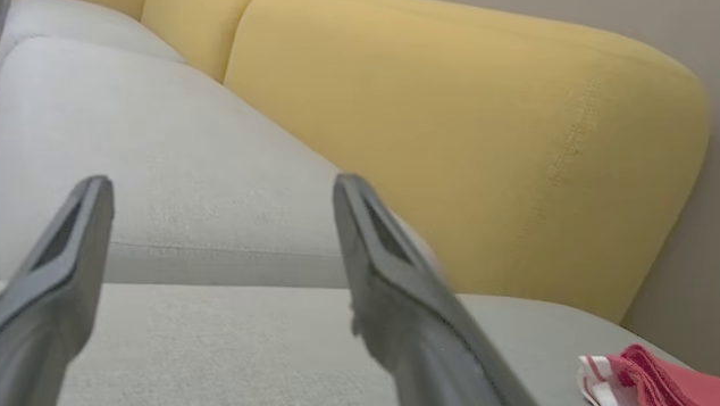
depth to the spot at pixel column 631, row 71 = 0.78m
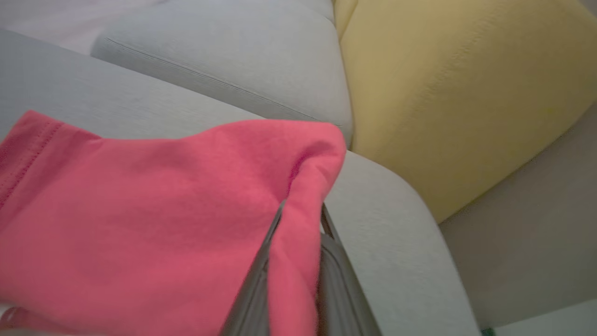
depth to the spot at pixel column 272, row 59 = 0.51m
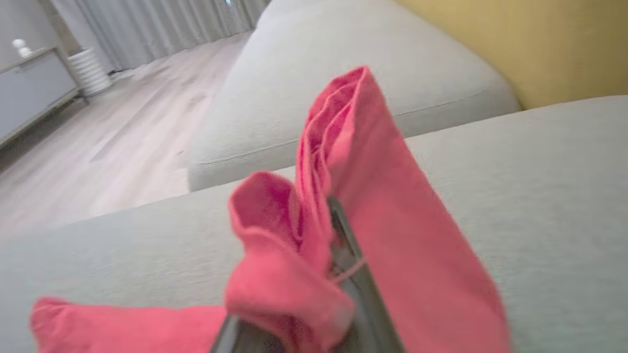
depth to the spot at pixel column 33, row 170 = 1.78m
